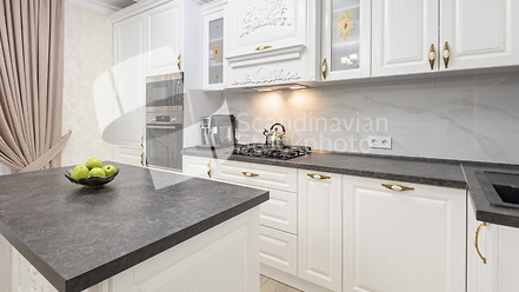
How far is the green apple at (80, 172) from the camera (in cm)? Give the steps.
Edge pixels: (71, 173), (88, 173)
Real size ≈ 8.0 cm
Size in pixels = 88 - 71 = 17 px
Focal length ≈ 280 px
Depth = focal length * real size / size in pixels = 280 * 8.0 / 17 = 131.8 cm
